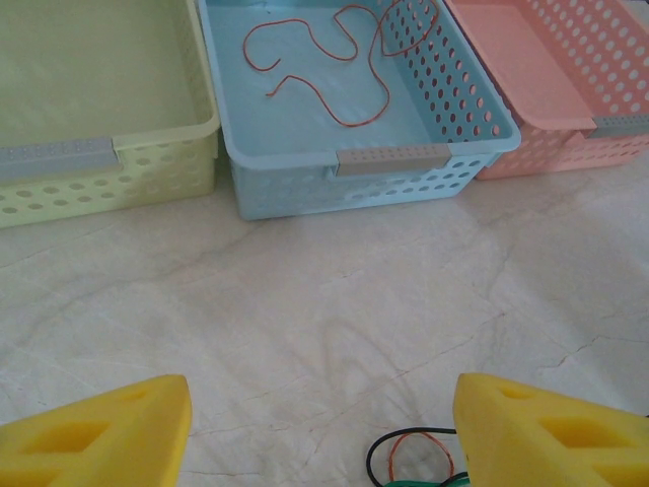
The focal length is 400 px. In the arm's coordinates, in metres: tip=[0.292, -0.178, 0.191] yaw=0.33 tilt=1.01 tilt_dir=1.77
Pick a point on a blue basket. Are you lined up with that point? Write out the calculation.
Blue basket: pixel (406, 188)
Going straight down, the gripper lands at: (264, 448)
Error right in the image ≈ 0.096 m
Error up in the image ≈ 0.181 m
Image right, in the arm's axes = (cos(yaw), sin(yaw)) = (cos(0.33), sin(0.33)) = (0.946, 0.324)
Image up, in the arm's axes = (-sin(yaw), cos(yaw)) = (-0.324, 0.946)
Move = error right · image right + error up · image up = 0.096 · (0.946, 0.324) + 0.181 · (-0.324, 0.946) = (0.032, 0.202) m
New position = tip + move = (0.292, -0.178) + (0.032, 0.202) = (0.324, 0.024) m
Distance to move = √(0.032² + 0.202²) = 0.205 m
Lined up (within 0.02 m)? 0.205 ≥ 0.02, so no
